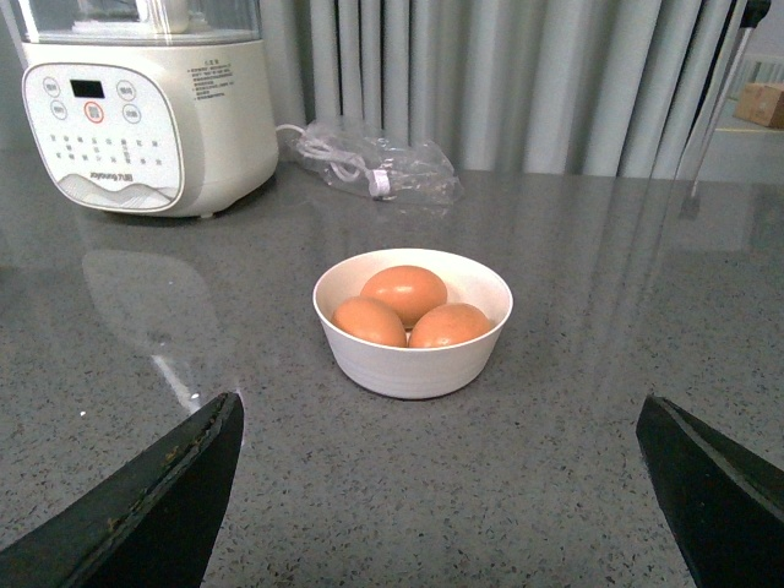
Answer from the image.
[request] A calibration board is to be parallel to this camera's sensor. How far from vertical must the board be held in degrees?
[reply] 30
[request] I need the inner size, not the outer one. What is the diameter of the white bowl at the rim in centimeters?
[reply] 11
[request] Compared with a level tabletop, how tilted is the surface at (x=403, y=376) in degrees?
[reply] 76
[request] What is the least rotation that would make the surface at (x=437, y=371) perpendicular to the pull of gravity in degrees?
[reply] 75
